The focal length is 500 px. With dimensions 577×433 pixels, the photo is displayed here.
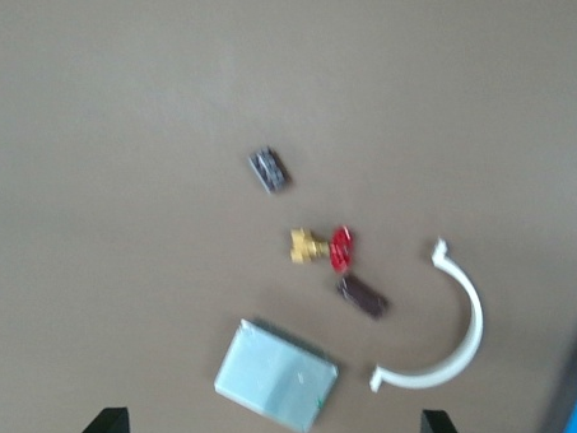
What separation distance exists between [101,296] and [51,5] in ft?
1.221

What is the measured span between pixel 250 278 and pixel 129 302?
17.1cm

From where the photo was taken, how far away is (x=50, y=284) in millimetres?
678

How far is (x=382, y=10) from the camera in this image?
0.570 metres

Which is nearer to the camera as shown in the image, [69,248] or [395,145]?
[395,145]

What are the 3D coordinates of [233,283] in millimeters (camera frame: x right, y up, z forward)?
(-70, -86, 632)

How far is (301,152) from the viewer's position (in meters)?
0.601

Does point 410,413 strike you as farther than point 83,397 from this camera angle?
No

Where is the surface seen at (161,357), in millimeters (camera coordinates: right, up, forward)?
(-171, -190, 660)

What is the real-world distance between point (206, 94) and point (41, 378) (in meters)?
0.461

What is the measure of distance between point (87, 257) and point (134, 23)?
304mm

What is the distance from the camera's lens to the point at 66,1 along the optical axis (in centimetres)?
63.4

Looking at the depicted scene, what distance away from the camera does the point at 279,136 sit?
60.4cm

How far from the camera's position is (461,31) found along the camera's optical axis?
55.7 centimetres

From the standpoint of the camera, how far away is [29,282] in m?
0.682

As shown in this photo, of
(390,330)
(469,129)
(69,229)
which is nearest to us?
(469,129)

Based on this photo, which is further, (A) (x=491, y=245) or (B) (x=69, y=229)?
(B) (x=69, y=229)

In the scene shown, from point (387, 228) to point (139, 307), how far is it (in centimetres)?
34.2

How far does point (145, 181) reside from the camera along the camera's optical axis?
63.9 cm

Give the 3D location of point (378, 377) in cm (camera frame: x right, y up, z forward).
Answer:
(11.1, -19.7, 58.7)

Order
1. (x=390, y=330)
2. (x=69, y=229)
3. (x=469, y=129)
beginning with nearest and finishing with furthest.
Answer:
(x=469, y=129) < (x=390, y=330) < (x=69, y=229)

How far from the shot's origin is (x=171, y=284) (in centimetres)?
64.7

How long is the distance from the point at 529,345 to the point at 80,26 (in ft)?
2.216
